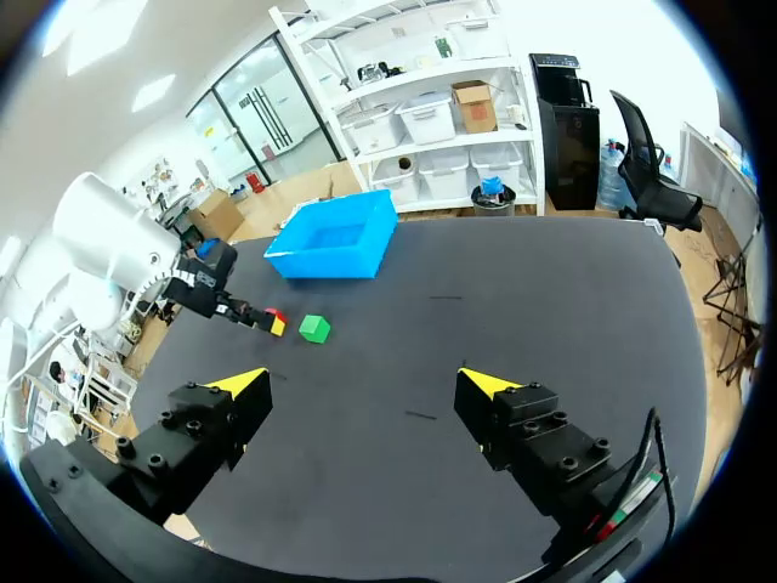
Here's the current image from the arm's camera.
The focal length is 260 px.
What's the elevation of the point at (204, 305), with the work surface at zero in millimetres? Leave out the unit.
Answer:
141
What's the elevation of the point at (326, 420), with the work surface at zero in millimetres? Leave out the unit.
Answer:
0
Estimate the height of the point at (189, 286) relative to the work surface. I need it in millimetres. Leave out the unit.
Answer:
175
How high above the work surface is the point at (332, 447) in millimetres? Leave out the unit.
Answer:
0
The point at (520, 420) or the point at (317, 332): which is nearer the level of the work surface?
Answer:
point at (317, 332)
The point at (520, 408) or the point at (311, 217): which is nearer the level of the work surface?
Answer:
point at (311, 217)
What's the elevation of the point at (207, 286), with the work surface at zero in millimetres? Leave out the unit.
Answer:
154
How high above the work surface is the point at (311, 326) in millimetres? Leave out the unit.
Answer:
27
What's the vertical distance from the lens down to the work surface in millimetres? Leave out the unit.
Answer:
277
